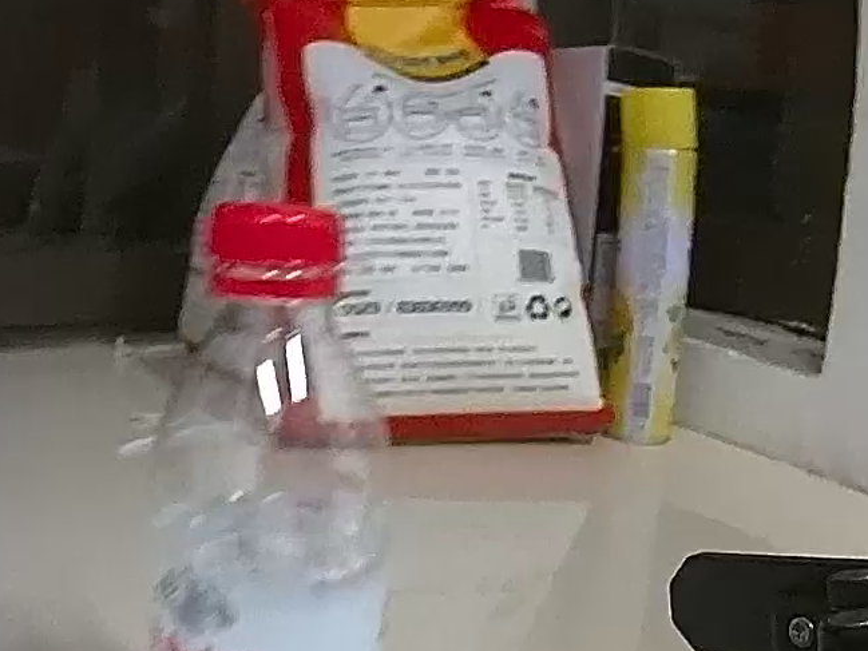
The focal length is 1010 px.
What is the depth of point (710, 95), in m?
0.730
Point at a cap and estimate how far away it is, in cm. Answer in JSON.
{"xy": [270, 250], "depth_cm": 22.0}
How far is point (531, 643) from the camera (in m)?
0.396
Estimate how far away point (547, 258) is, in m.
0.630
